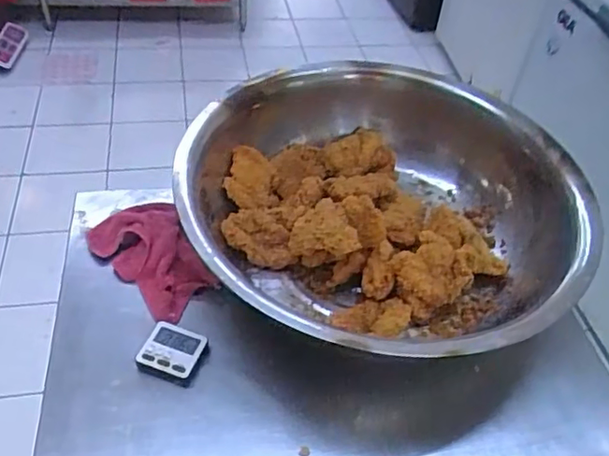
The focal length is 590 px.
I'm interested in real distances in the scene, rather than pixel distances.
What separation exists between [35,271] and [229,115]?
1.521m

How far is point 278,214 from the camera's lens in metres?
0.881

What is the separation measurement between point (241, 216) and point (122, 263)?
0.187m

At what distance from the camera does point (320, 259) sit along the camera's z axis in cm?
82.2

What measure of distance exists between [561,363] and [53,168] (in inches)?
93.52

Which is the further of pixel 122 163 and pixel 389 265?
pixel 122 163

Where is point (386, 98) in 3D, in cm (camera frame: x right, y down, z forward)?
(13.9, -21.8, 99.2)

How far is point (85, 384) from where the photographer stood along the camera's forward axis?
2.333 ft

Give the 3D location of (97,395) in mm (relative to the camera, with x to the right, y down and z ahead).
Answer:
(-245, 199, 698)

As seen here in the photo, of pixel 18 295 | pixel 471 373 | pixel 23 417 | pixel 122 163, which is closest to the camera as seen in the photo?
pixel 471 373

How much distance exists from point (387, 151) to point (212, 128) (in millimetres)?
294

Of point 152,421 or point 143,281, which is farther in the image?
point 143,281

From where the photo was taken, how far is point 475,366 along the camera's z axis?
0.774 metres

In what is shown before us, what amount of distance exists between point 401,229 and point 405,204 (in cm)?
4.8

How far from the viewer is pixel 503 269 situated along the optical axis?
875mm

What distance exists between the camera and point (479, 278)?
0.864 metres

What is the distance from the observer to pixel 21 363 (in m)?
1.810

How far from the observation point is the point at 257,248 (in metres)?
0.878

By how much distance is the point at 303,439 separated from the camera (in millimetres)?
687

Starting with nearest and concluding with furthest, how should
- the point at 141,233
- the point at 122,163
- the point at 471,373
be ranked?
the point at 471,373 < the point at 141,233 < the point at 122,163

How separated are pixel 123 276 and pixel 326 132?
41.2 centimetres

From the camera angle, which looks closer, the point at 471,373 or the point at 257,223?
the point at 471,373

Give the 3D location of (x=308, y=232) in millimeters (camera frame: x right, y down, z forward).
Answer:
(5, 6, 817)
